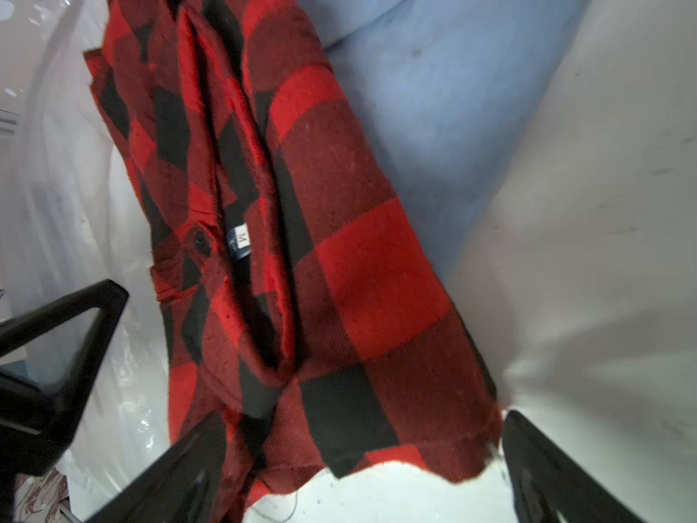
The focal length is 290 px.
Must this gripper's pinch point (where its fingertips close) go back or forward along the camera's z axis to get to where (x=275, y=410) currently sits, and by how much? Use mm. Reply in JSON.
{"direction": "forward", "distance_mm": 34}

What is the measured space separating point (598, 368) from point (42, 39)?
806 mm

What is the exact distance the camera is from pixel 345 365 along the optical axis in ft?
0.351

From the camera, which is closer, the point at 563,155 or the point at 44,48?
the point at 563,155

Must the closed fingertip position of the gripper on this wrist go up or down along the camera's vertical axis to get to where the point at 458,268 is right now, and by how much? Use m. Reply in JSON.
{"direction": "up", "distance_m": 0.047}

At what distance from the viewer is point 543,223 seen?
100mm

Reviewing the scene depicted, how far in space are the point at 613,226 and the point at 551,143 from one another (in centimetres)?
3.2

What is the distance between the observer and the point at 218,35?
0.138 meters

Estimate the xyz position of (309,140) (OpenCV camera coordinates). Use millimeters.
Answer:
(-15, -43, 111)

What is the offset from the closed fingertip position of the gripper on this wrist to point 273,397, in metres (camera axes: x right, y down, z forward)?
(-0.035, 0.003, 0.027)

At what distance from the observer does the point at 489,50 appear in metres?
0.102

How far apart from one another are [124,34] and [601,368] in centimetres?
28.9

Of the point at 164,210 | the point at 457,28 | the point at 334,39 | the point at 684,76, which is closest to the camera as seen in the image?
the point at 684,76

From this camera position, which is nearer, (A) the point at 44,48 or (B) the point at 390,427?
(B) the point at 390,427

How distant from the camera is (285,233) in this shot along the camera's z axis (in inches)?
4.84

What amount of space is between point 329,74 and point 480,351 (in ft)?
0.384

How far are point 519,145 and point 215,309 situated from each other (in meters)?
0.142

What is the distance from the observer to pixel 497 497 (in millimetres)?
116

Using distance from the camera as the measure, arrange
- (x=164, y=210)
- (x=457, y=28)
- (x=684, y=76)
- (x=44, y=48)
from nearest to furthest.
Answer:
(x=684, y=76), (x=457, y=28), (x=164, y=210), (x=44, y=48)

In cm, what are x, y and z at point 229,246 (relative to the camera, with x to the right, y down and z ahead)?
(-5.9, -0.7, 14.8)

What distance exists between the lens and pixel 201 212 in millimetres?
157

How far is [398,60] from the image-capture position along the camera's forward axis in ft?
0.394

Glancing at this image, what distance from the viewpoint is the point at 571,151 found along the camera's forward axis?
9.3cm

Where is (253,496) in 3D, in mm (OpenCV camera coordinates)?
(-46, 107, 146)

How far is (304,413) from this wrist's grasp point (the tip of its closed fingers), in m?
0.032

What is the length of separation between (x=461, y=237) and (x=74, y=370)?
20.3 cm

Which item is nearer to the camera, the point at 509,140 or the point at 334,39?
the point at 509,140
